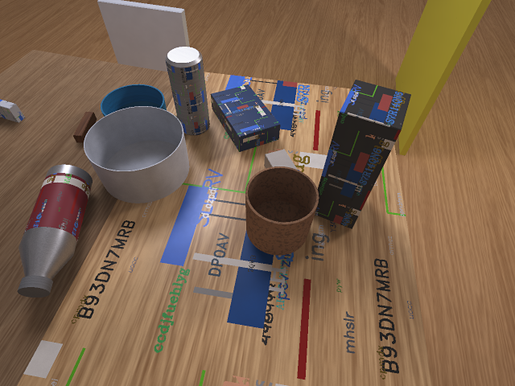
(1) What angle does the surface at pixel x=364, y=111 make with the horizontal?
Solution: approximately 0 deg
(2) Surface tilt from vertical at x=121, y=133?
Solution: approximately 1 deg
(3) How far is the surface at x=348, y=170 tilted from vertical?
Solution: approximately 0 deg
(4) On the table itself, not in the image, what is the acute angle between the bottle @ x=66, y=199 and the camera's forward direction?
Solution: approximately 9 deg
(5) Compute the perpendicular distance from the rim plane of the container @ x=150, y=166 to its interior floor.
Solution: approximately 3 inches
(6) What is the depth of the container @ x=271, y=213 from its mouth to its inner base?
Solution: approximately 3 inches
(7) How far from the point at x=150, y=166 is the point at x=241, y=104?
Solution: approximately 8 inches
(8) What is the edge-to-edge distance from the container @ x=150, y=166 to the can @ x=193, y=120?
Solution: approximately 1 inch
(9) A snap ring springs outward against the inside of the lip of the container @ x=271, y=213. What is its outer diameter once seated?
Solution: approximately 3 inches
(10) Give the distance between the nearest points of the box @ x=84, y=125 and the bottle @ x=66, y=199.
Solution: approximately 4 inches
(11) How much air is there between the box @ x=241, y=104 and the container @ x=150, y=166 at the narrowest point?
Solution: approximately 3 inches
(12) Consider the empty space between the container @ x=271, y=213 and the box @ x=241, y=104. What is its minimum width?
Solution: approximately 4 inches
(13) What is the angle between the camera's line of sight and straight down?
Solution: approximately 38 deg
